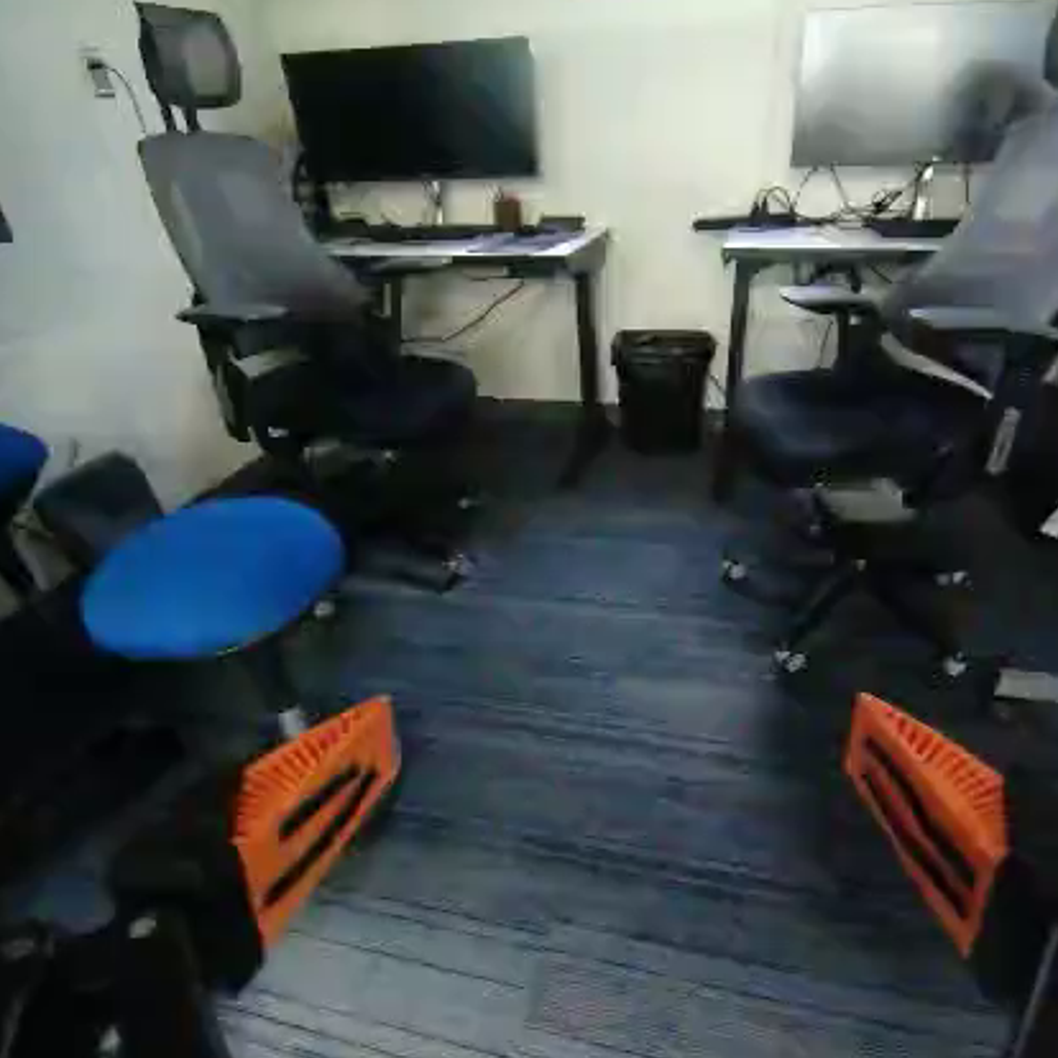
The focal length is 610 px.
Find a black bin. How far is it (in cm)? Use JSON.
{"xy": [663, 369], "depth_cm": 218.5}
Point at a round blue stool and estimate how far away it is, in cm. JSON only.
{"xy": [213, 581], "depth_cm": 79.9}
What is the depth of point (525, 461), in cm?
232.3
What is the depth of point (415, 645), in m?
1.500
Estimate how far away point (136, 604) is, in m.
0.780
